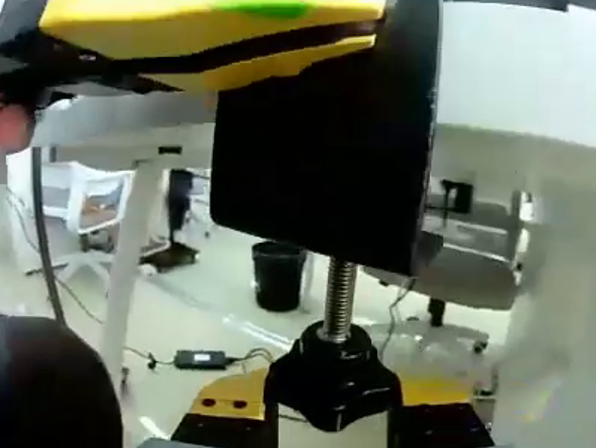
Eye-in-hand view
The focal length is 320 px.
What depth would a depth sensor at the camera report for the waste bin at pixel x=279, y=276? A rough figure will do.
Answer: 136 cm.
What depth would a depth sensor at the camera report for the black knob at pixel x=336, y=381? A rough figure will do.
Answer: 8 cm.
What depth would a depth sensor at the camera report for the surface at x=340, y=262? A rough figure will do.
Answer: 8 cm.
What depth would a depth sensor at the camera report for the black fixture at pixel x=324, y=144? A rough figure will do.
Answer: 5 cm.
What depth would a depth sensor at the camera report for the surface at x=256, y=295? A rough figure will do.
Answer: 147 cm.
What depth would a depth sensor at the camera report for the surface at x=283, y=420? A rough figure will do.
Answer: 76 cm.
Find the distance between the surface at x=297, y=277 and the camera. A rough figure will do.
Answer: 139 cm.
